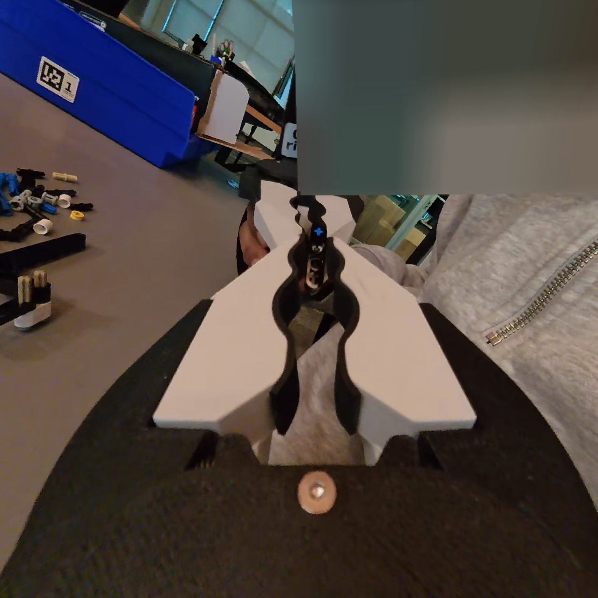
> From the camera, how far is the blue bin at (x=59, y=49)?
approx. 350 millimetres
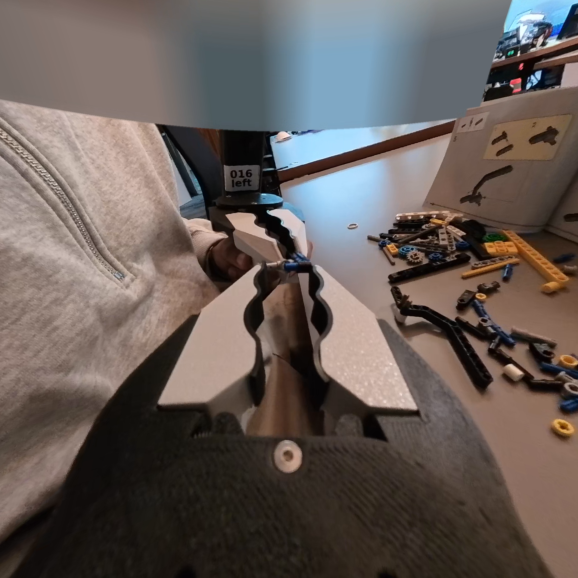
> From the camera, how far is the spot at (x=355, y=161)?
approx. 769 millimetres
